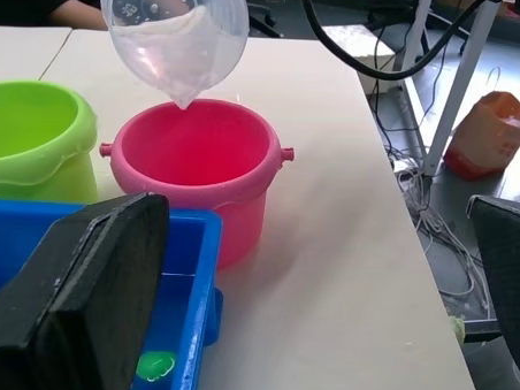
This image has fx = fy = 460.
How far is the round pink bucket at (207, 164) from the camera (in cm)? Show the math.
Actual size ≈ 11.4 cm
Edge pixels: (140, 112), (264, 210)
Size in the image = √((264 − 140)² + (210 − 112)²) = 158 px
Depth = focal length × actual size ÷ size in the image = 460 × 11.4 ÷ 158 = 33.2 cm
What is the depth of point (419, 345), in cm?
30.7
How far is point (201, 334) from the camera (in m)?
0.223
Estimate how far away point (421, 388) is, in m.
0.282
